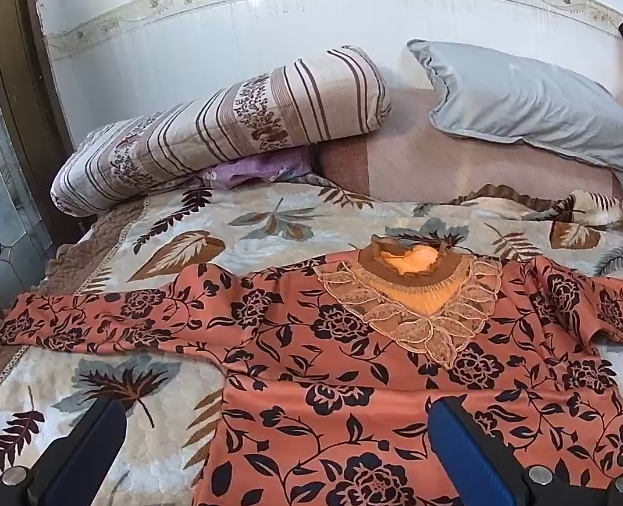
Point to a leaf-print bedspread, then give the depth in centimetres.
(136, 409), 32.7 cm
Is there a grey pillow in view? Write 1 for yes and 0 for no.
1
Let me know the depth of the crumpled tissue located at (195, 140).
This image doesn't seem to have a crumpled tissue in it.
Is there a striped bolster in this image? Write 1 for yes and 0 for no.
1
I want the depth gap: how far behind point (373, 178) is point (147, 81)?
About 21.8 cm further away.
